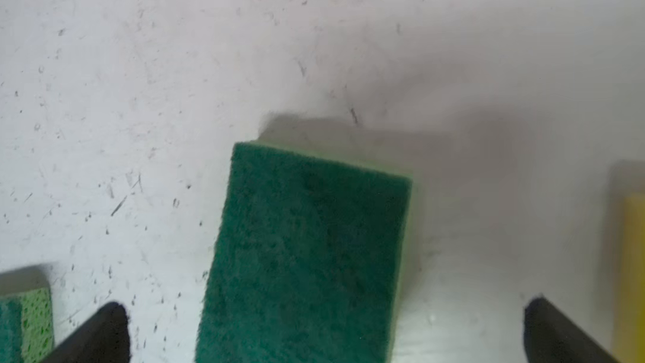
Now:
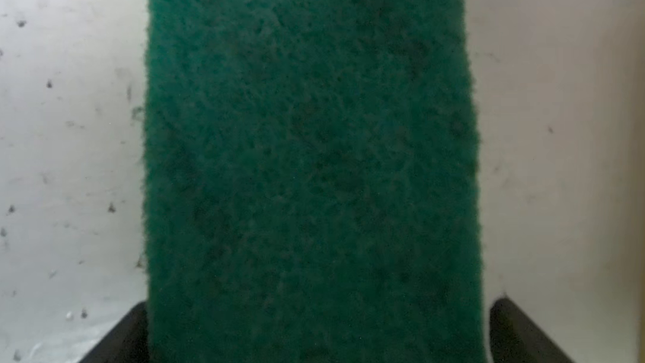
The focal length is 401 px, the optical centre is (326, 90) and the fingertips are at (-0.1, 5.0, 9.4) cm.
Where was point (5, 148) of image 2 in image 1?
[178, 258]
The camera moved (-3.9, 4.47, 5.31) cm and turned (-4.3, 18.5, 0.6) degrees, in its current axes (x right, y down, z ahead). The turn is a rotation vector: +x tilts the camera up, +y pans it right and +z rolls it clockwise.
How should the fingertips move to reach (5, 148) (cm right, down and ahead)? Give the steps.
In image 1: (178, 258)
Lens distortion: small, but non-square pixels can throw off triangulation
Depth by eye ≈ 10.0 cm
Right of the camera = (x - centre x) × depth / focal length = (5 - 326) × 10.0 / 401 = -8.0 cm
Down from the camera = (y - centre y) × depth / focal length = (148 - 90) × 10.0 / 401 = 1.4 cm
Offset = (right, down, depth) - fingertips = (-8.0, 1.4, 10.0) - (-0.1, 5.0, 9.4) = (-7.9, -3.6, 0.6) cm
If I closed now, would that point be between the fingertips? no
